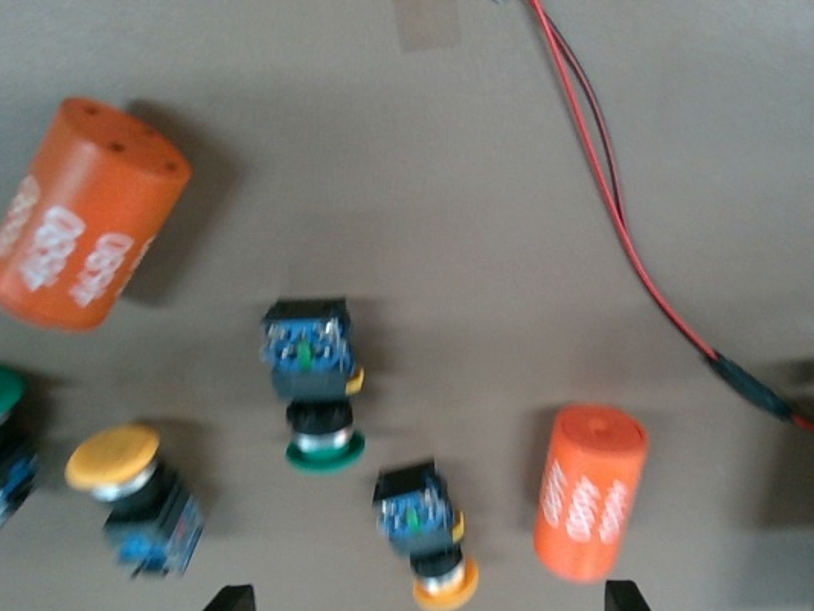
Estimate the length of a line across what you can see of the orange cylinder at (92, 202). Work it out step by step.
Physical span: about 8.9 cm
Endpoints: (32, 322), (136, 119)
Span in the image = sqrt((136 - 32)^2 + (322 - 119)^2) = 228 px
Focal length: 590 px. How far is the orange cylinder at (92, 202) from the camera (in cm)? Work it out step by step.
Distance = focal length * physical span / span in the image = 590 * 8.9 / 228 = 23.0 cm
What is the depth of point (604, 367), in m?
0.300
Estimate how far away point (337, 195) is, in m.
0.254
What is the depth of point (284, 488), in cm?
32.9
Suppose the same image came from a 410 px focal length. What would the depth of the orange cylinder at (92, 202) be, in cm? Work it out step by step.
Distance = focal length * physical span / span in the image = 410 * 8.9 / 228 = 16.0 cm
